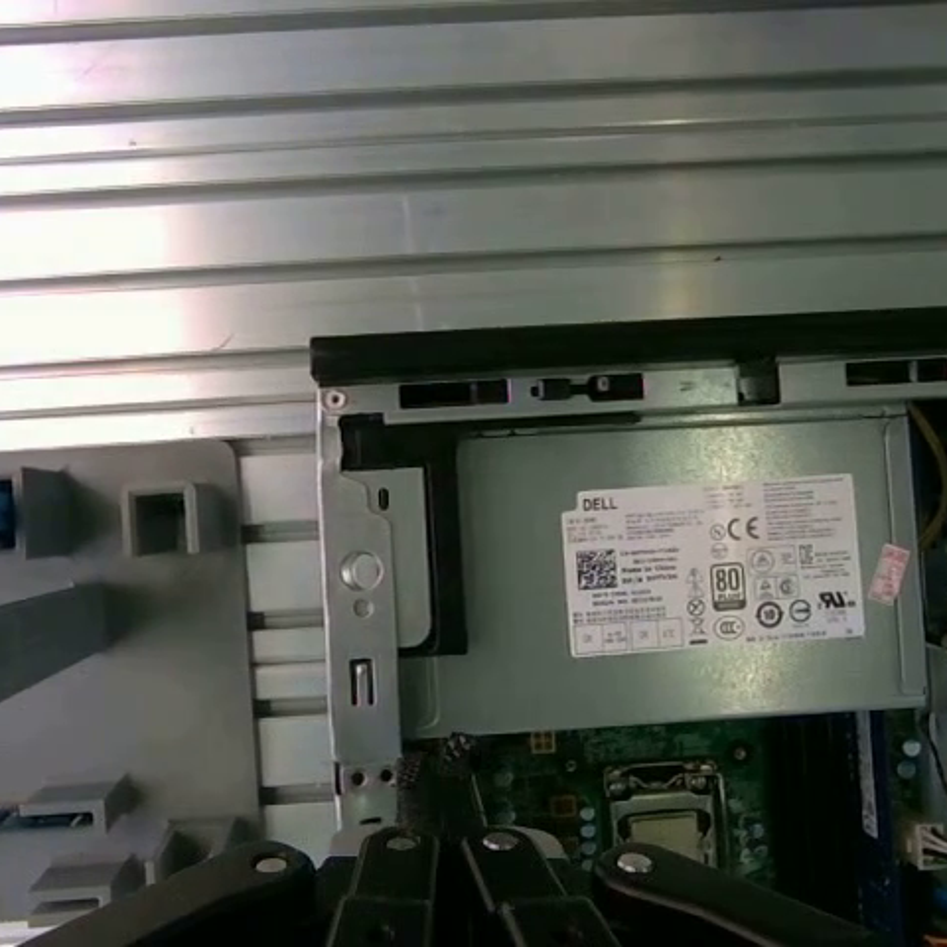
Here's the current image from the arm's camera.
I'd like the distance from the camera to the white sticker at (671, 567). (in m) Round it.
0.20 m
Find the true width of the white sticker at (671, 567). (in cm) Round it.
4 cm
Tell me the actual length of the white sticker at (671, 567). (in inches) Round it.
3 in
